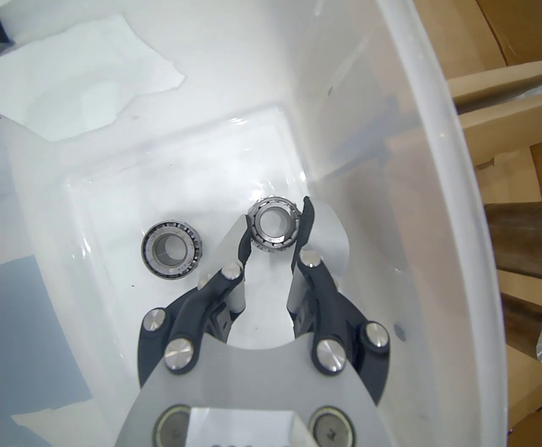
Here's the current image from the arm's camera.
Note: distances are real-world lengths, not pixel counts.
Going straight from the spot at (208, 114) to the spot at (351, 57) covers 0.103 m.
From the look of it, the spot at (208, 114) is 0.144 m from the camera.
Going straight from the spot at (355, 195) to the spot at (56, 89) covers 0.222 m.
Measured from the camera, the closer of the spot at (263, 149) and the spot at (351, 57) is the spot at (351, 57).
